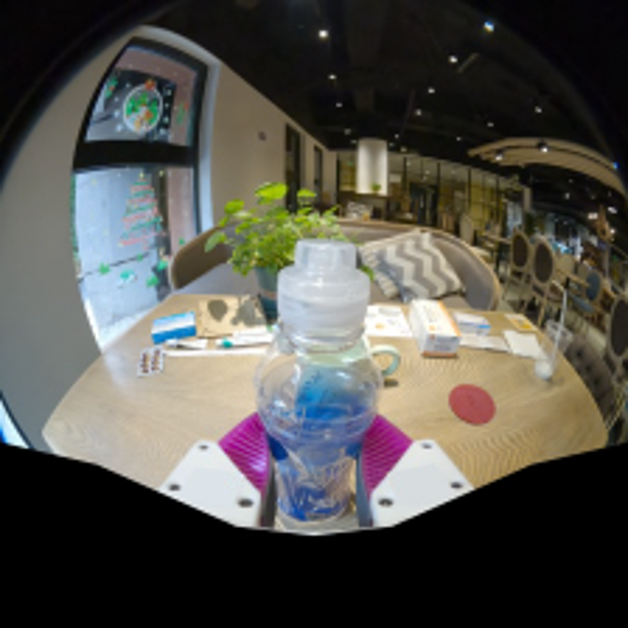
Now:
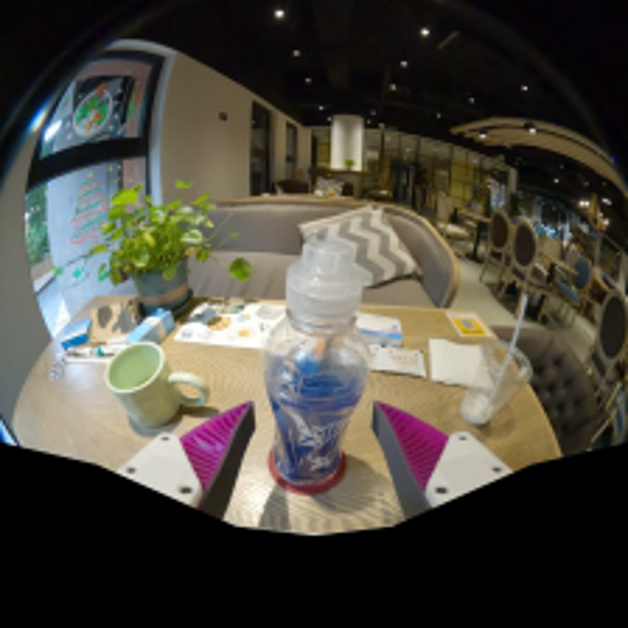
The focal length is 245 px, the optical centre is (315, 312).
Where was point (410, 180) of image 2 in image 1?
[428, 203]
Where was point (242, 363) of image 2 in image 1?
[393, 346]
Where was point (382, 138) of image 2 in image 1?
[404, 162]
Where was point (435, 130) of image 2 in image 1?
[454, 153]
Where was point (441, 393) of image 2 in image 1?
[521, 361]
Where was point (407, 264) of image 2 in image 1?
[455, 282]
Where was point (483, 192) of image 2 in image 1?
[499, 212]
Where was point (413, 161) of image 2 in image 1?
[432, 184]
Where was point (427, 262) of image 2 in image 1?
[470, 280]
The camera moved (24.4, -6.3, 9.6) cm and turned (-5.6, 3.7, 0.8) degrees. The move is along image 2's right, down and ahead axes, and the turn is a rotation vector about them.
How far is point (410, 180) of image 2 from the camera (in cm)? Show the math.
Match in image 1: (428, 203)
Lens distortion: too large to triangulate
Estimated depth ≈ 512.1 cm
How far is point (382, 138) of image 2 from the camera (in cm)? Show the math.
Match in image 1: (404, 162)
Lens distortion: too large to triangulate
Estimated depth ≈ 469.2 cm
